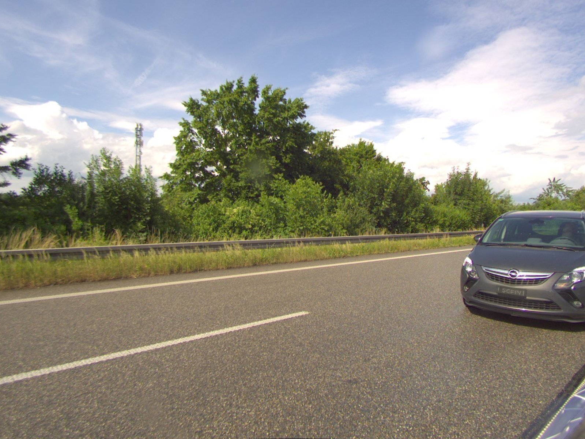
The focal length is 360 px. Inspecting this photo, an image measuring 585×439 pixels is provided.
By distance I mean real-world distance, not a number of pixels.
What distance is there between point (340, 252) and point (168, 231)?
21.4ft

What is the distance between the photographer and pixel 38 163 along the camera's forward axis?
14039 mm

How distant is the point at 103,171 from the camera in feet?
39.5

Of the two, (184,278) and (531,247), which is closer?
(531,247)

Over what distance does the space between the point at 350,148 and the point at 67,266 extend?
21.8 m

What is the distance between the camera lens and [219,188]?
23978 millimetres

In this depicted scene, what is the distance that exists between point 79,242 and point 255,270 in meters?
5.19

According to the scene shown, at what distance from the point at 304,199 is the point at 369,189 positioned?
21.6 ft

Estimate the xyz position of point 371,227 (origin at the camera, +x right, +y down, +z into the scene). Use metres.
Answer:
(4.64, 0.44, 21.16)

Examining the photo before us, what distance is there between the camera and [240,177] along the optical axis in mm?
21559

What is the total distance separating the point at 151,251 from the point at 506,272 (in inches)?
326

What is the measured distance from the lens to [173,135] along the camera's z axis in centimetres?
2183

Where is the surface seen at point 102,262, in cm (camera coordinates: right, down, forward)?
(-462, 100, 886)

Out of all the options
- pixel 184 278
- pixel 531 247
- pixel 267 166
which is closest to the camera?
pixel 531 247

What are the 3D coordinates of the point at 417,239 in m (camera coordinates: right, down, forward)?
(6.31, 0.97, 18.26)

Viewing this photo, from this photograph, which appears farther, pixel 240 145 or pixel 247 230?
pixel 240 145

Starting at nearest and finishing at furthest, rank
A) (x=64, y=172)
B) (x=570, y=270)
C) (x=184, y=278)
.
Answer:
(x=570, y=270) → (x=184, y=278) → (x=64, y=172)

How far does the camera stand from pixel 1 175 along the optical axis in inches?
729

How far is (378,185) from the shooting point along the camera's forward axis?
22093 mm

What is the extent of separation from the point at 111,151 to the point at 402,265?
1022 centimetres

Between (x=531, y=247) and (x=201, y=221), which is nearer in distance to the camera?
(x=531, y=247)

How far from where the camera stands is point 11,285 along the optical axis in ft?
24.7

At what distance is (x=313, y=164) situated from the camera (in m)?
23.4
